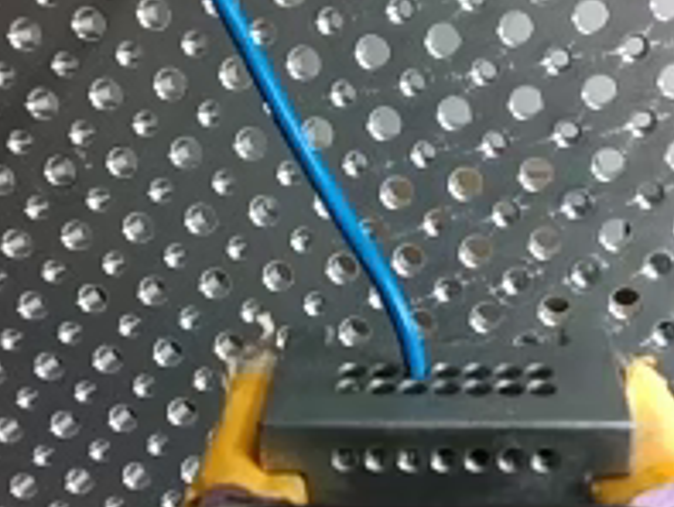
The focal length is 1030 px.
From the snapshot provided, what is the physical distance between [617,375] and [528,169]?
0.571ft

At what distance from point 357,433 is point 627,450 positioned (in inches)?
1.15

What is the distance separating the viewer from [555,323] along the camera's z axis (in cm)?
29.2

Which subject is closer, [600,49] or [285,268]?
[600,49]

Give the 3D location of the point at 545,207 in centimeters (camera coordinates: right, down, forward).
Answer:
(5.8, -1.3, 28.4)

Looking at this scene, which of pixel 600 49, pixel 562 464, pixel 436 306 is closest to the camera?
pixel 562 464

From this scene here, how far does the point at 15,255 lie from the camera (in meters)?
0.329

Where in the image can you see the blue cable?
(271, 94)

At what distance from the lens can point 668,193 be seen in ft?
0.903

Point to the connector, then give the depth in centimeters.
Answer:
(446, 416), 11.1 centimeters

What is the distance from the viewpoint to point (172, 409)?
33.0 centimetres

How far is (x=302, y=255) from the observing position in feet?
1.001

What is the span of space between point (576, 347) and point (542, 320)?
0.573ft

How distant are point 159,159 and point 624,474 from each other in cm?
22.1

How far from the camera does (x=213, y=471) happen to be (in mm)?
118

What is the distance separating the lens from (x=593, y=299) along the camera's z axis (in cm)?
28.8

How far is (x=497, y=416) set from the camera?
111 millimetres

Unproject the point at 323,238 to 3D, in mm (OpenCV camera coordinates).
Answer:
(-4, -5, 302)

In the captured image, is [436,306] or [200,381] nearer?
[436,306]
